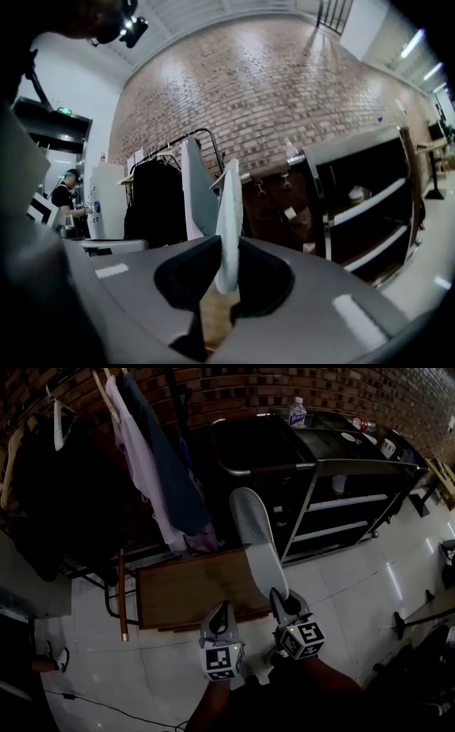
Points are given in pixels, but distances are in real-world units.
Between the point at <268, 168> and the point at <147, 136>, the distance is 62 inches.
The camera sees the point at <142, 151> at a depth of 47 inches.
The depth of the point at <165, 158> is 32 inches.
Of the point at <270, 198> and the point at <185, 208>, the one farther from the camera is the point at <185, 208>.
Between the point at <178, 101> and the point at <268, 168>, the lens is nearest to the point at <268, 168>.
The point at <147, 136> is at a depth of 47 inches.
